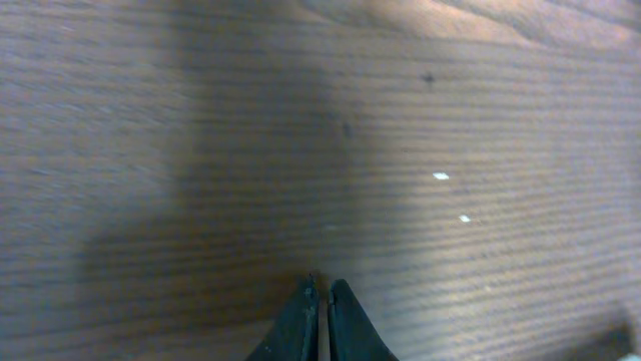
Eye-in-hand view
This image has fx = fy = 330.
Prompt: Depth of point (98, 122) from the viewer?
Response: around 8.5cm

Prompt: Nearer to camera: point (347, 69), or point (598, 261)?
Response: point (347, 69)

Prompt: depth from camera for point (45, 258)
Response: around 7.9cm

Prompt: farther from camera: point (520, 268) than point (168, 212)? Answer yes or no.
Response: yes

Prompt: How far apart are point (98, 122) and point (347, 69) in real space, point to point?
Response: around 7.4cm

Prompt: What's the depth of point (477, 345) in this frame?
Response: around 11.4cm

